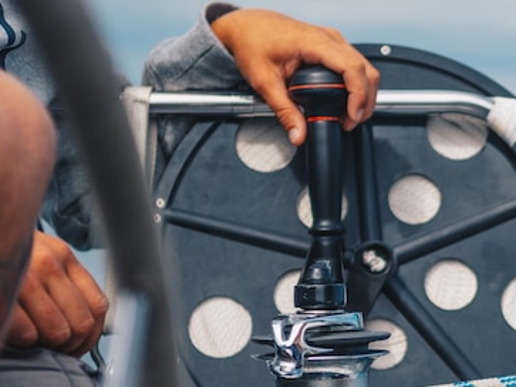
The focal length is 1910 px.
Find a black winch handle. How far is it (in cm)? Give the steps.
Pixel: (323, 185)
Edge pixels: (317, 66), (326, 308)
Span in the image = √((326 - 317)² + (308 - 66)²) = 242 px
Actual span ≈ 21.5 cm
Distance from the camera = focal length · actual span / span in the image = 1910 · 21.5 / 242 = 169.7 cm
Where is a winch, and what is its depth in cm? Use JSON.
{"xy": [323, 362], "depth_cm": 140.8}
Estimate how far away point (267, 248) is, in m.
1.828
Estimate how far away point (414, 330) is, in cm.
183.2
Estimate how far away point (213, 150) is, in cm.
184.5
